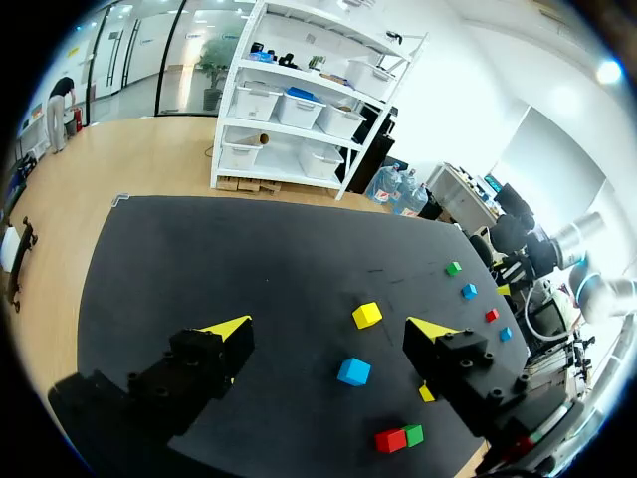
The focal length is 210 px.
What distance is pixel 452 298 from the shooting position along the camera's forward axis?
0.461 meters

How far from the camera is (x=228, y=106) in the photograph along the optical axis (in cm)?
97.7

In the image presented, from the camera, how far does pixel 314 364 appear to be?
246mm

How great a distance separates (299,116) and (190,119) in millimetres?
1958

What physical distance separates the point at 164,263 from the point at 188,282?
51 millimetres

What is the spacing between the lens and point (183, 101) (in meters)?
1.922

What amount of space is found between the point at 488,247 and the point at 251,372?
1894 mm

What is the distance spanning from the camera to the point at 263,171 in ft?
4.775

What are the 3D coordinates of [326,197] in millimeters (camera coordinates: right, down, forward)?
(-9, -409, 1846)

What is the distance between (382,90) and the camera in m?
1.154

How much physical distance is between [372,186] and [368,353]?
2011mm

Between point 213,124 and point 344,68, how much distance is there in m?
1.772

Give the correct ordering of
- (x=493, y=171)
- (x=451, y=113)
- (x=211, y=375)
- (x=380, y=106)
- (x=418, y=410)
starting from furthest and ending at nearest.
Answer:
1. (x=493, y=171)
2. (x=451, y=113)
3. (x=380, y=106)
4. (x=418, y=410)
5. (x=211, y=375)

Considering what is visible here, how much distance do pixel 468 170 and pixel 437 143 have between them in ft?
2.871

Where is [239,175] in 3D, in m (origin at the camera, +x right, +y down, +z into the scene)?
(-0.648, -0.495, 1.381)

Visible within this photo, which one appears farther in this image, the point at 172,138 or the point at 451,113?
the point at 451,113

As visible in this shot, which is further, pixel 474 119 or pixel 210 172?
pixel 474 119

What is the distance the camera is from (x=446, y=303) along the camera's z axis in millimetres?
438

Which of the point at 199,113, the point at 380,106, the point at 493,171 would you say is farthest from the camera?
the point at 493,171

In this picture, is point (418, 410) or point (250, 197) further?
point (250, 197)

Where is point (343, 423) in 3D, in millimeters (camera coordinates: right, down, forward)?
(21, 235, 198)

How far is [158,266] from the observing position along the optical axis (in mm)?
229

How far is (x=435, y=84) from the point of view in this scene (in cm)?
157.1
